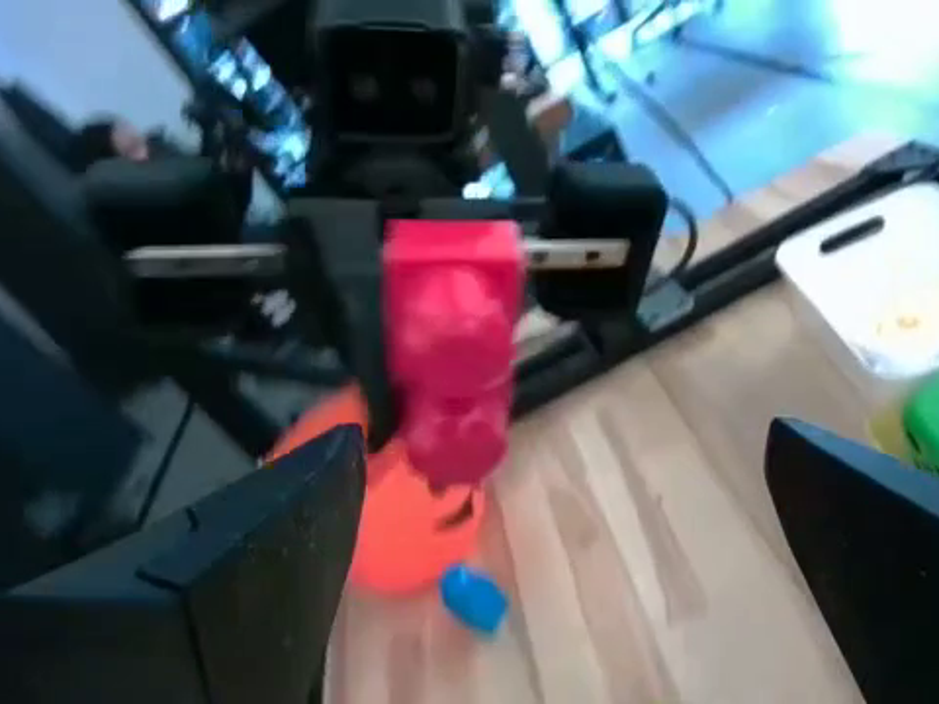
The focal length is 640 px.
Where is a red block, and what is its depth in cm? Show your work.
Pixel: (452, 261)
Endpoints: (453, 221), (453, 484)
Size in the image = 484 - 221 = 263 px
Actual size ≈ 6.8 cm
Distance = focal length · actual size / size in the image = 640 · 6.8 / 263 = 16.5 cm
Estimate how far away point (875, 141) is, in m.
0.73
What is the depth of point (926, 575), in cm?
7.2
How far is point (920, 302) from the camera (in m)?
0.48
